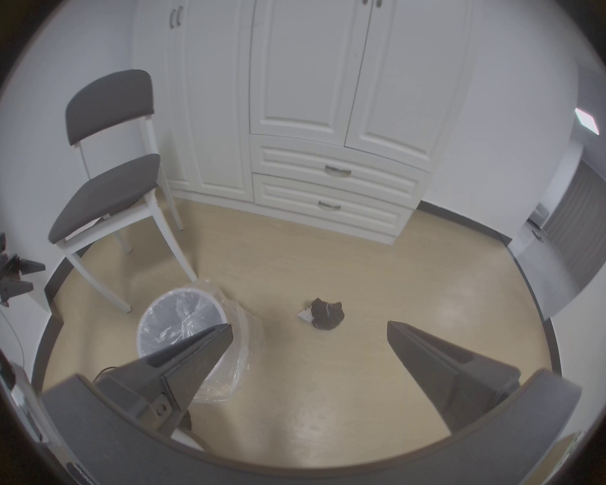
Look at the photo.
distance from camera to the spot at pixel x=187, y=143?
[A] 702 mm
[B] 1413 mm
Answer: [A]
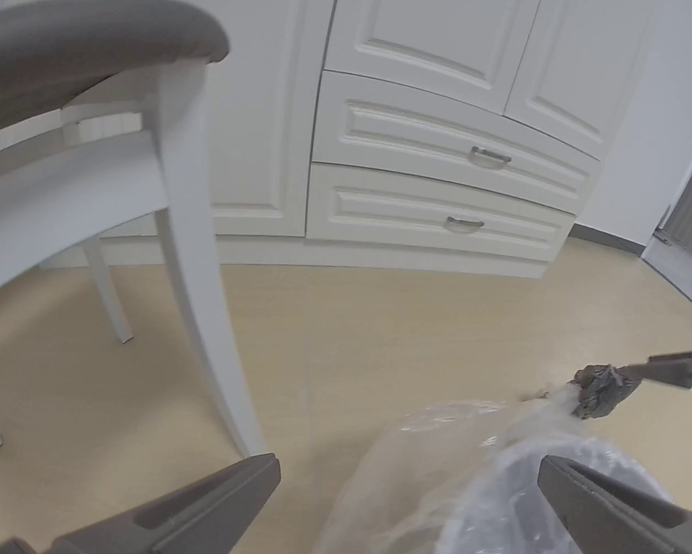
distance from camera to the spot at pixel x=280, y=146?
[A] 572 mm
[B] 338 mm
Answer: [A]
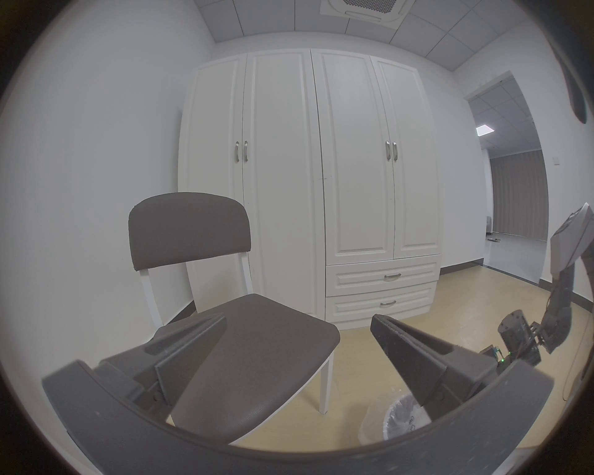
distance from camera to the spot at pixel x=338, y=176?
[A] 755 mm
[B] 1498 mm
Answer: [A]
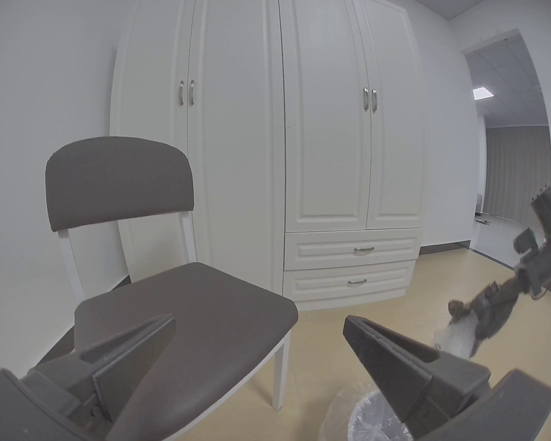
distance from camera to the spot at pixel x=367, y=269?
[A] 453 mm
[B] 910 mm
Answer: [B]
